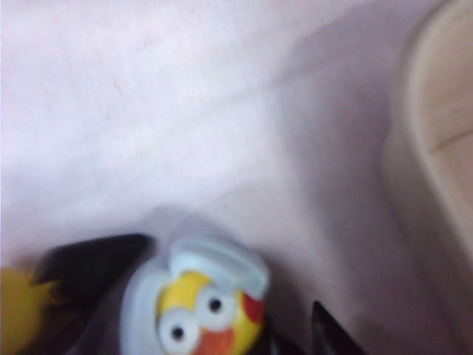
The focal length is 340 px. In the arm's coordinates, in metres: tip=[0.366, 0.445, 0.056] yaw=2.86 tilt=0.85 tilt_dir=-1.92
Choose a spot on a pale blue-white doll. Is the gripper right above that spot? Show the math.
Pale blue-white doll: at (196, 306)
Where the gripper would land: (209, 307)
Offset right in the picture ≈ -0.004 m
Offset up in the picture ≈ 0.001 m
Picture right, in the arm's axes = (cos(yaw), sin(yaw)) = (cos(2.86), sin(2.86)) = (-0.961, 0.278)
Picture up, in the arm's axes = (-sin(yaw), cos(yaw)) = (-0.278, -0.961)
Move = offset right × picture right + offset up × picture up = -0.004 × (-0.961, 0.278) + 0.001 × (-0.278, -0.961) = (0.004, -0.002) m
Goal = tip + move = (0.366, 0.445) + (0.004, -0.002) = (0.370, 0.443) m
Length of the move = √(0.004² + (-0.002)²) = 0.004 m
Lined up (within 0.02 m)? 0.004 < 0.02, so yes
